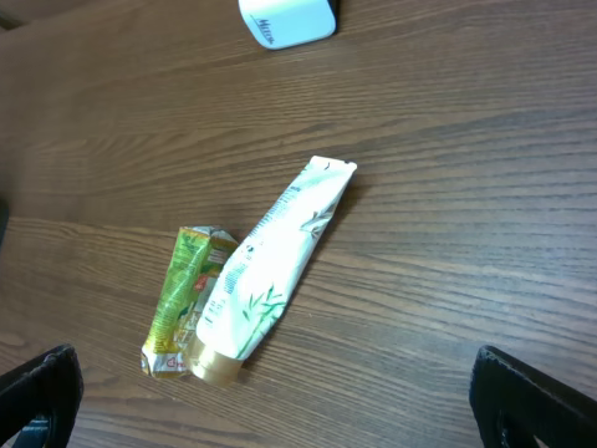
Work out which of point x=102, y=269 and point x=479, y=329 is closer to the camera.
Point x=479, y=329.
Depth of point x=541, y=156 from the viewer?
0.297 m.
distance from camera to point x=343, y=164?
0.325 m.
please estimate depth for point x=546, y=357
0.267 m.
What's the camera's distance to point x=510, y=411?
0.083 m.
What's the depth to point x=580, y=93?
0.296 m.
